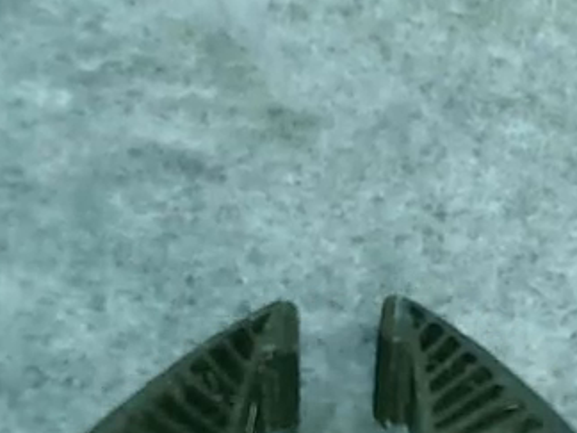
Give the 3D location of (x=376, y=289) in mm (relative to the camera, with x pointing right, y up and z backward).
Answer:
(16, -14, -149)

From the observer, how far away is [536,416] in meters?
0.105

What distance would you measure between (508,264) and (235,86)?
6.3 cm

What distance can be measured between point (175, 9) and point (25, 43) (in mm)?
28

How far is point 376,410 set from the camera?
137 mm

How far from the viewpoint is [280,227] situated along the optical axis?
0.487 feet

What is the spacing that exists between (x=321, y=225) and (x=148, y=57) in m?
0.047

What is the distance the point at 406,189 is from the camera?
15.3 cm

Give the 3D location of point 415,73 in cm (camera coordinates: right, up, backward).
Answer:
(2.5, 2.8, -15.4)

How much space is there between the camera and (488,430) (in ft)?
0.342

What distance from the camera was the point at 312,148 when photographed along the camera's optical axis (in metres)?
0.149

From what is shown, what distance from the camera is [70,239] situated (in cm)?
14.5

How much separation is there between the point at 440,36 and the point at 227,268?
0.061 meters

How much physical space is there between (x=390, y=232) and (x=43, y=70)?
2.81 inches

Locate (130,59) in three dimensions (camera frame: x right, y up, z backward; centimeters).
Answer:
(-3.0, 3.0, -15.6)

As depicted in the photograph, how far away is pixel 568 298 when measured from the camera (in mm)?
156

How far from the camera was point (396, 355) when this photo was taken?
0.127 meters
